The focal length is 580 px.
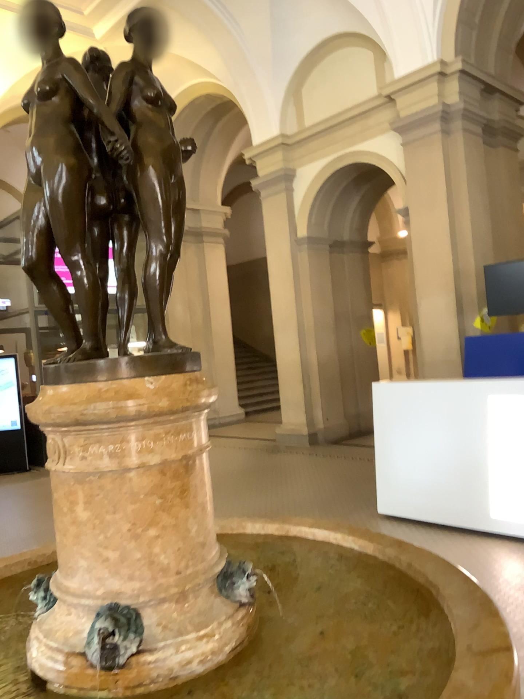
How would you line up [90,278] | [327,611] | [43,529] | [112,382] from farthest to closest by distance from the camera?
[43,529] > [327,611] > [90,278] > [112,382]

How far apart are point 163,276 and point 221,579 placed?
877 mm

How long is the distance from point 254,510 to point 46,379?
11.7ft

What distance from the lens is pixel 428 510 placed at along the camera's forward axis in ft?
15.2

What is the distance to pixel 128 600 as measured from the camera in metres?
1.48

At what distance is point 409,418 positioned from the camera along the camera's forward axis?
4699mm

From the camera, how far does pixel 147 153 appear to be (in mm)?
1593

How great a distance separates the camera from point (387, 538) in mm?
2199

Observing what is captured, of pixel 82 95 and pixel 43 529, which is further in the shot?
pixel 43 529

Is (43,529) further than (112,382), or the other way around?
(43,529)

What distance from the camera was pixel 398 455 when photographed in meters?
4.77

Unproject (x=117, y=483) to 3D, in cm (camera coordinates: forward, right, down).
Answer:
(149, -37, 35)

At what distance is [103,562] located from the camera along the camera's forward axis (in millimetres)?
1487

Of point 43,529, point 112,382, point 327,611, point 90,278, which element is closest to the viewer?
point 112,382

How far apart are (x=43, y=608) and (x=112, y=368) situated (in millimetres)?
735

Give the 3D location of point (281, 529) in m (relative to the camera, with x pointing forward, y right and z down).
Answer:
(2.44, 0.08, 0.76)

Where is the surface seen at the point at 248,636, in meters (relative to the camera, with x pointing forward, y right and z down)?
(1.65, -0.04, 0.82)

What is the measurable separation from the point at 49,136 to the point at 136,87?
11.6 inches

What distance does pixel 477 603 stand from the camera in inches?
62.1

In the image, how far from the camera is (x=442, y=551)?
14.0ft

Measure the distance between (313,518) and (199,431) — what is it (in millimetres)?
1115

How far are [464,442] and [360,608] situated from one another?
280 cm
